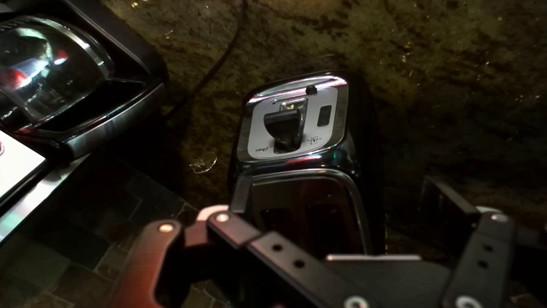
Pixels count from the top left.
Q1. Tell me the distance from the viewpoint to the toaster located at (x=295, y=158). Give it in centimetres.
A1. 30.1 cm.

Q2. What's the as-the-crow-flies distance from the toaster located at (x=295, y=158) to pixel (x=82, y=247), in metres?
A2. 0.366 m.

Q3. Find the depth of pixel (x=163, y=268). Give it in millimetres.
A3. 88 mm.

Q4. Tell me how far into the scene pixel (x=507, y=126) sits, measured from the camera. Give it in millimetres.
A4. 425 mm.

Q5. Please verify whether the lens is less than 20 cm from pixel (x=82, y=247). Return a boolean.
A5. False

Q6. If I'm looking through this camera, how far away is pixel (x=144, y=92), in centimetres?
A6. 36.1 cm.

